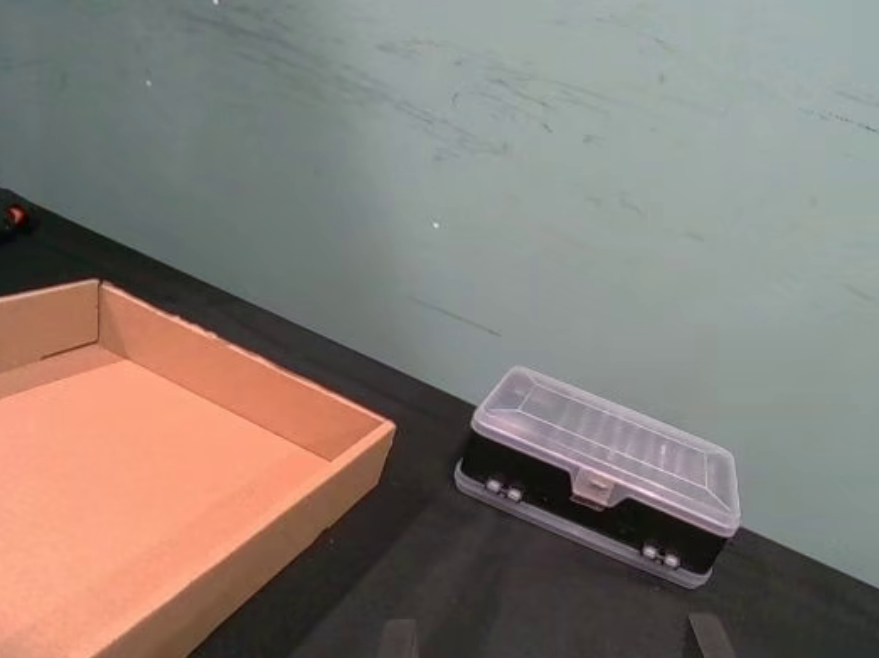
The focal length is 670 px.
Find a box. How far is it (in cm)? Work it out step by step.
Location: (630, 487)
Edge pixels: (472, 419), (735, 531)
Size in the image = sqrt((735 - 472)^2 + (531 - 419)^2) = 286 px
True size ≈ 15.4 cm
Distance = focal length * true size / size in the image = 670 * 15.4 / 286 = 36.1 cm
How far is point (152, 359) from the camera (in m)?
0.38
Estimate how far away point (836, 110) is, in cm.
56.2
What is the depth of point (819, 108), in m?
0.56
